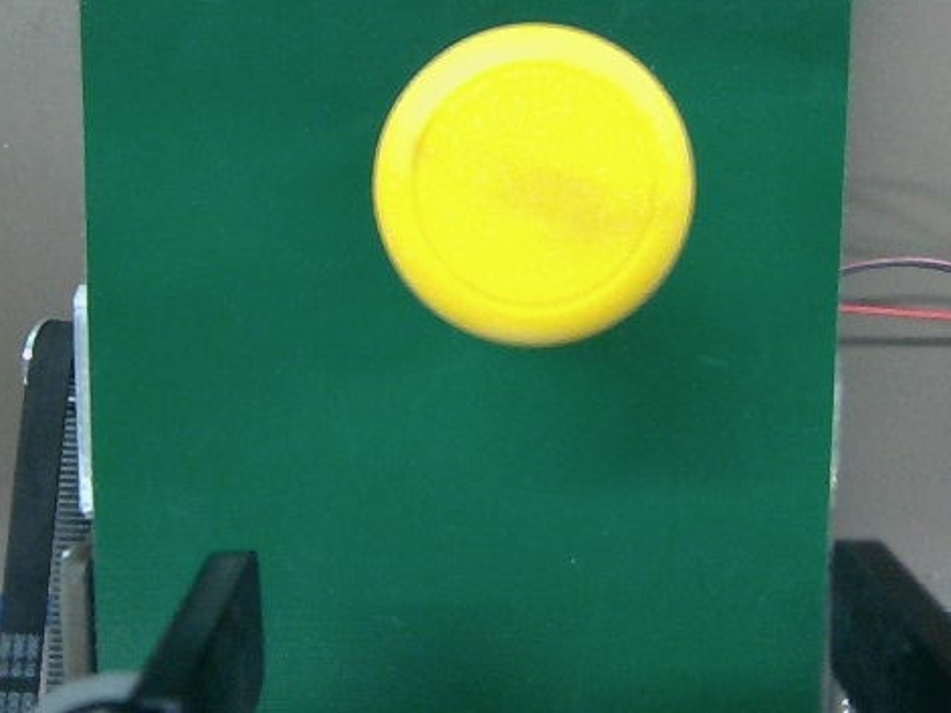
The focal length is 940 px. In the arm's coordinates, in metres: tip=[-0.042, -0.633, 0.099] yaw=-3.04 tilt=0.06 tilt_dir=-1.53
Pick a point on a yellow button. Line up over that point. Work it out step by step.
Yellow button: at (536, 168)
Going straight down, the gripper lands at: (529, 510)
Error right in the image ≈ -0.001 m
Error up in the image ≈ 0.067 m
Image right, in the arm's axes = (cos(yaw), sin(yaw)) = (cos(-3.04), sin(-3.04)) = (-0.995, -0.101)
Image up, in the arm's axes = (-sin(yaw), cos(yaw)) = (0.101, -0.995)
Move = error right * image right + error up * image up = -0.001 * (-0.995, -0.101) + 0.067 * (0.101, -0.995) = (0.008, -0.067) m
New position = tip + move = (-0.042, -0.633) + (0.008, -0.067) = (-0.034, -0.700) m
Length of the move = sqrt(0.008^2 + (-0.067)^2) = 0.067 m
Lined up before moving (within 0.02 m)? 0.067 >= 0.02, so no
